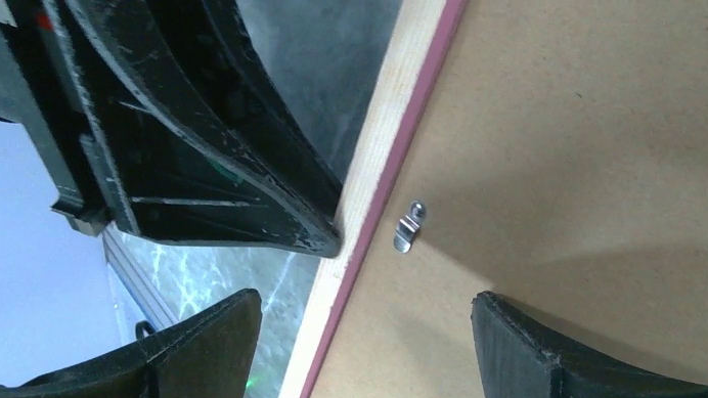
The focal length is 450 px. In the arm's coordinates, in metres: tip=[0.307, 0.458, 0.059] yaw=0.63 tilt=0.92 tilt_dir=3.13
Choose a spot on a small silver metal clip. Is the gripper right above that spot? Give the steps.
Small silver metal clip: at (407, 227)
Where the gripper would land: (428, 271)
Offset right in the image ≈ -0.009 m
Offset up in the image ≈ 0.016 m
Image right, in the arm's axes = (cos(yaw), sin(yaw)) = (cos(0.63), sin(0.63)) = (0.808, 0.589)
Image up, in the arm's axes = (-sin(yaw), cos(yaw)) = (-0.589, 0.808)
Move = offset right × image right + offset up × image up = -0.009 × (0.808, 0.589) + 0.016 × (-0.589, 0.808) = (-0.017, 0.008) m
Target = tip + move = (0.307, 0.458) + (-0.017, 0.008) = (0.290, 0.466) m
Distance to move = √((-0.017)² + 0.008²) = 0.019 m
Lined up (within 0.02 m)? 0.019 < 0.02, so yes
